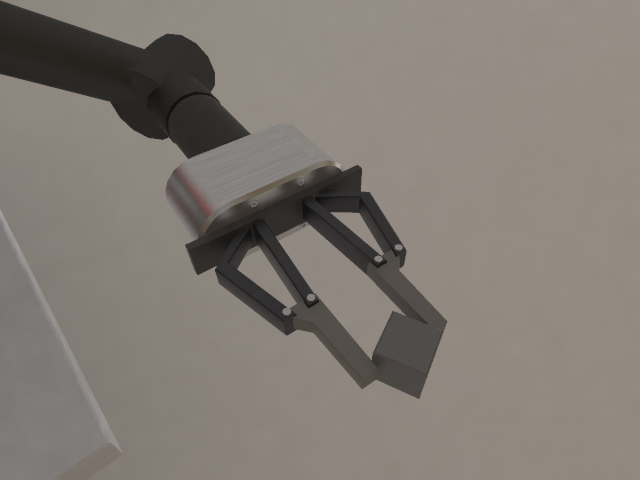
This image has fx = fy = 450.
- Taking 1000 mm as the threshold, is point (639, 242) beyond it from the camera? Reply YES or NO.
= YES
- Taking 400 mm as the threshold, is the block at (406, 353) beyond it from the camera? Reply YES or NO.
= NO
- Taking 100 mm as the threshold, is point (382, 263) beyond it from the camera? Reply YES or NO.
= YES
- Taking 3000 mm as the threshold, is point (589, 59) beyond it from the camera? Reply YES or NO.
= NO
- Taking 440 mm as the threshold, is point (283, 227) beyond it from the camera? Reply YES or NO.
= NO
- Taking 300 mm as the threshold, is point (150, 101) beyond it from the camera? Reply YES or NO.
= YES
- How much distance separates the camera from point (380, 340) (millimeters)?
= 214
